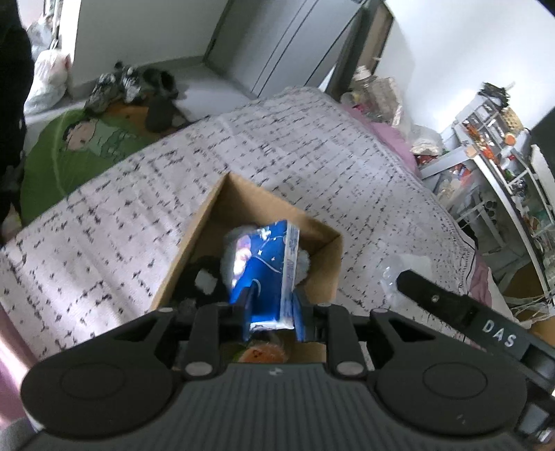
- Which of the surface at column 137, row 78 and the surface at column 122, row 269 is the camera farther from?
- The surface at column 137, row 78, by depth.
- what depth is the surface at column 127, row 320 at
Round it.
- It's roughly 22 cm from the lens.
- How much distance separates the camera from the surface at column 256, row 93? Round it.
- Approximately 136 cm.
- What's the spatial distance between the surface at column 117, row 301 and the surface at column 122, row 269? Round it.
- The distance is about 4 cm.
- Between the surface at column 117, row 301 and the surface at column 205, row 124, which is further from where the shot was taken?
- My answer is the surface at column 205, row 124.
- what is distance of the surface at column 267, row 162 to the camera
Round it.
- I'd estimate 44 cm.
